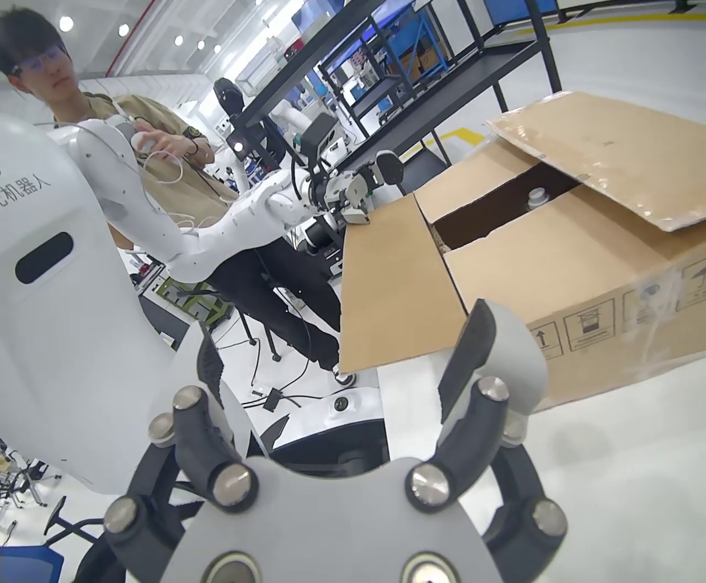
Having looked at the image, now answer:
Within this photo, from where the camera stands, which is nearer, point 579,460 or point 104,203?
point 579,460

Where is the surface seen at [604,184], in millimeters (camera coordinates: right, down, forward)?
(192, -77, 181)

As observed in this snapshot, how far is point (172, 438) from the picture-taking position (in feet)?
0.246

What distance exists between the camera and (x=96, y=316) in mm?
324

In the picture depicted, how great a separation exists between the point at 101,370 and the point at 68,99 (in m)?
0.895

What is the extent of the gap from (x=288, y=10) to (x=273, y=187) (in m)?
5.256

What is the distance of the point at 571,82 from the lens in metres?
1.571

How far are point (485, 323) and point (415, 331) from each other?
0.451 ft

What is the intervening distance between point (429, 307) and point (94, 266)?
40.4 cm

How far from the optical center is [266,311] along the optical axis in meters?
1.099

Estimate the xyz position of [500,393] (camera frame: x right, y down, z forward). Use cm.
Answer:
(4.1, 2.8, 6.9)

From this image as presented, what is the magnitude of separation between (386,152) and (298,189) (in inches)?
7.06

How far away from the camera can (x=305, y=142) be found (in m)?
0.394

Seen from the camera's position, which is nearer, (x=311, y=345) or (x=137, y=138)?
(x=137, y=138)

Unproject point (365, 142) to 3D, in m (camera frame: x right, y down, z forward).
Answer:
(0.071, -0.509, 0.909)

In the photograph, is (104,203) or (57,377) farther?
(104,203)

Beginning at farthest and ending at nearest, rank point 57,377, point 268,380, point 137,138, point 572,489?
point 268,380 > point 137,138 > point 57,377 > point 572,489

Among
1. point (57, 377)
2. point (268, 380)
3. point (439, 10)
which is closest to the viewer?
point (57, 377)

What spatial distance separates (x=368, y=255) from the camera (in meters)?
0.340

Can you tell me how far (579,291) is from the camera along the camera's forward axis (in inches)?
6.61

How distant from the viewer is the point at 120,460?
334 mm

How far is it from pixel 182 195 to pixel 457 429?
98.3 cm

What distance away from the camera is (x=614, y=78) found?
1347 mm
